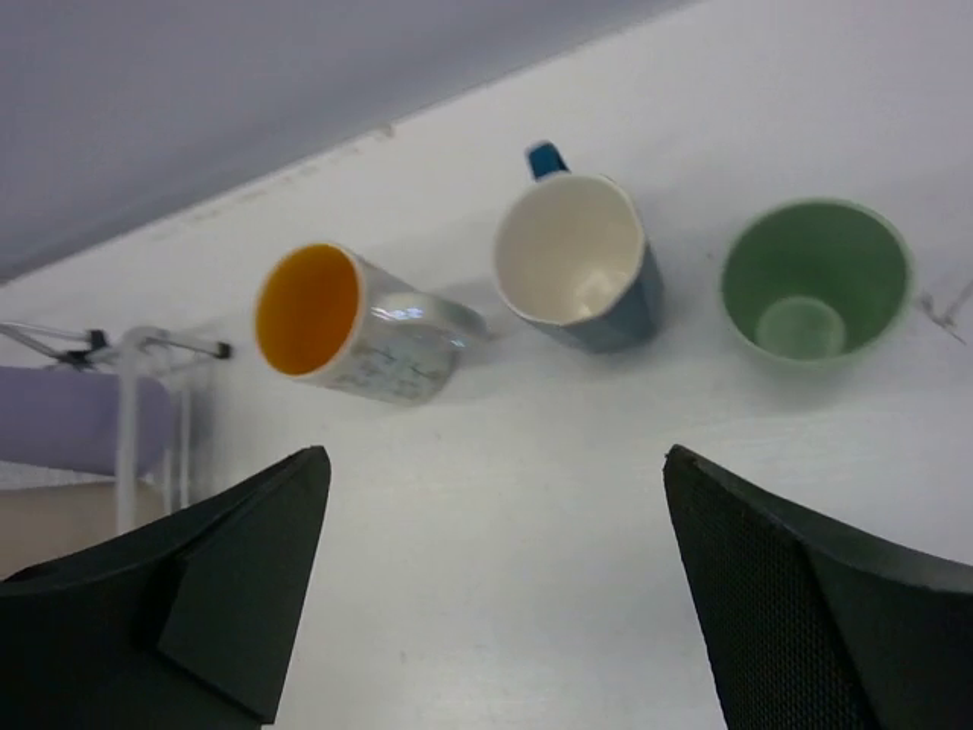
Suppose the mint cup is moved to where the blue mug now sits. Which way does it go in the image, left or right?

Left.

If this shot were displayed unmirrored, unlike a selfie preview, is the lilac tumbler on the right or left of the mint cup?

Left.

Scanning the photo from top to bottom, do you reach the lilac tumbler after the mint cup?

Yes.

Would a gripper entering from the right border of the photo reach the lilac tumbler sooner than one entering from the left border?

No.

